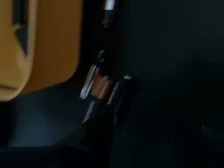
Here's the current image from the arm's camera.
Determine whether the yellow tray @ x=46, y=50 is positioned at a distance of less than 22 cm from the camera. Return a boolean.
True
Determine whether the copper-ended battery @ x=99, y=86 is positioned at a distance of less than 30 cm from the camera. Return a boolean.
True
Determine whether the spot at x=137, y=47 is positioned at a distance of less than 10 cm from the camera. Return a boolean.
False
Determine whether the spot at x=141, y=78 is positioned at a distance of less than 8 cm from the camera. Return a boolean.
False
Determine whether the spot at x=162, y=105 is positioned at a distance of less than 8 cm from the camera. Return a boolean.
False
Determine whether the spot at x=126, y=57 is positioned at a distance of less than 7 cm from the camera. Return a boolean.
False
